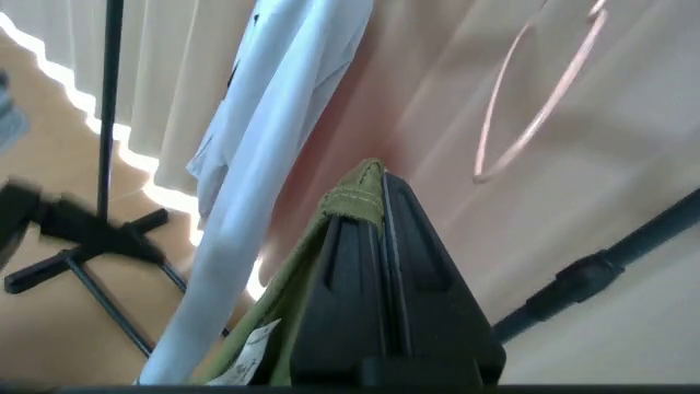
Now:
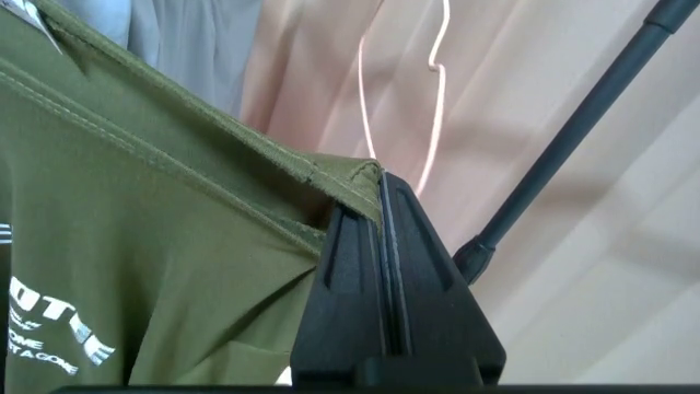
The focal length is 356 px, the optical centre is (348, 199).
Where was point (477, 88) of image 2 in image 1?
[609, 79]
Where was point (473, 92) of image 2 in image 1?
[602, 84]
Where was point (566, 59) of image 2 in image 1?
out of view
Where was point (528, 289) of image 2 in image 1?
[614, 308]
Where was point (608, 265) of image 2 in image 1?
out of view
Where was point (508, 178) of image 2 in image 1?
[620, 186]
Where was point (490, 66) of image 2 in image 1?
[633, 55]
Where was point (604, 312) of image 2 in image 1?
out of view
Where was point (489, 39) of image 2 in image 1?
[640, 23]
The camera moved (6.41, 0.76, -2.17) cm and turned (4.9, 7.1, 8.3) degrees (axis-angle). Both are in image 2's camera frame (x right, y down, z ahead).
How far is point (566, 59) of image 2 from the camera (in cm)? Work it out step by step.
Match in image 1: out of view, so can't triangulate
Estimated depth ~ 48.1 cm
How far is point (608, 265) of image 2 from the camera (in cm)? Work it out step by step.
Match in image 1: out of view, so can't triangulate
Estimated depth ~ 57.9 cm
